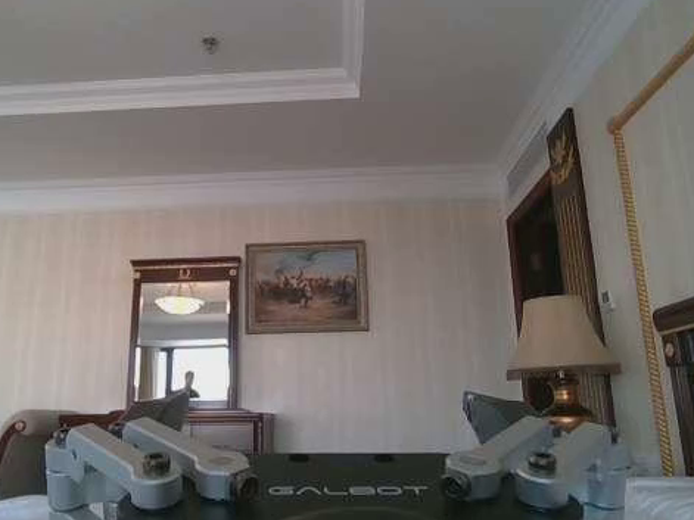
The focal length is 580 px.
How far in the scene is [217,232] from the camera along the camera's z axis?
3.843 metres

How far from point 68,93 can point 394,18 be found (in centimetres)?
176.8

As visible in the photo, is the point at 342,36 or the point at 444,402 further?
the point at 444,402

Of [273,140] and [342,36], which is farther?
[273,140]

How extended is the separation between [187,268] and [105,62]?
1.382 metres

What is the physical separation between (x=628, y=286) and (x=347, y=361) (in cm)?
180.3

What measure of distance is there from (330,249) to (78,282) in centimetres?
170.5

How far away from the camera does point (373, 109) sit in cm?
317.5

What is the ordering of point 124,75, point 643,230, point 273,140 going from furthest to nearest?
point 273,140 > point 124,75 > point 643,230

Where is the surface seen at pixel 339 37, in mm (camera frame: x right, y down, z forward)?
(-39, -1051, 2746)

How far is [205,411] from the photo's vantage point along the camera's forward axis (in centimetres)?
309.6

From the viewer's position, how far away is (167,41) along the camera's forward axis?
2692 mm

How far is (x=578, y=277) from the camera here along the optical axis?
2.722m

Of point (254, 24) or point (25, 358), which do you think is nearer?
point (254, 24)

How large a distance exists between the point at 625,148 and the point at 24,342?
11.776 ft

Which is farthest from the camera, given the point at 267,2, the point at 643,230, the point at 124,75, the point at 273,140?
the point at 273,140

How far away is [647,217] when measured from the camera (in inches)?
84.77

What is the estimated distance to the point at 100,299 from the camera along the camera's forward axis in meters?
3.709

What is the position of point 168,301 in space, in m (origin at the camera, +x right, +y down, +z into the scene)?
(-1.161, 0.268, 3.671)

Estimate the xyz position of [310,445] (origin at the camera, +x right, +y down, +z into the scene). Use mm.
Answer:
(-227, 1126, 3470)

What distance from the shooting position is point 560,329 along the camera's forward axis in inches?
91.34

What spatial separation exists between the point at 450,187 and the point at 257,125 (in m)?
1.387

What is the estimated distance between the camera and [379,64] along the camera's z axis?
278.1 centimetres
